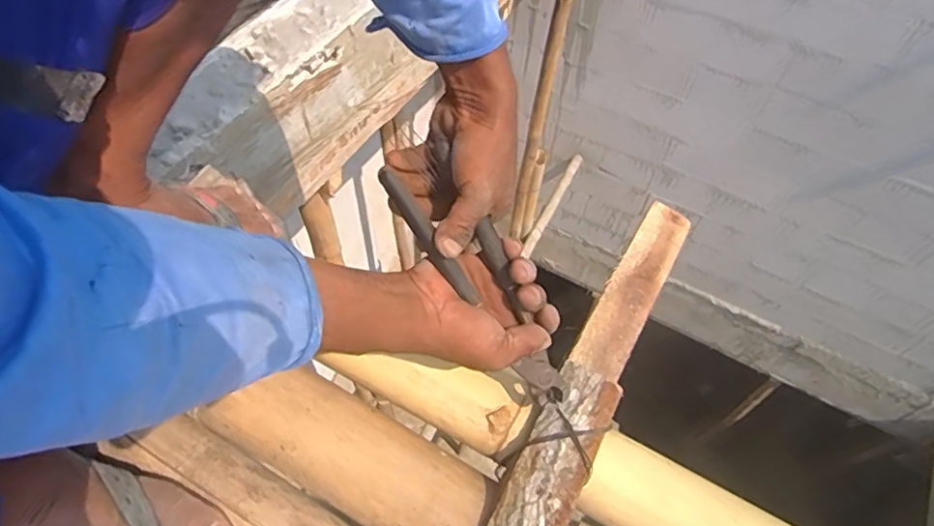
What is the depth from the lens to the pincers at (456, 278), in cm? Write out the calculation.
Edge pixels: (388, 168), (560, 403)
Actual size parallel to the image plane ≈ 22.0 cm
Size in pixels = √((560 - 388)² + (403 - 168)²) = 291 px
Focal length ≈ 580 px
Depth = focal length · actual size / size in pixels = 580 · 22.0 / 291 = 43.8 cm
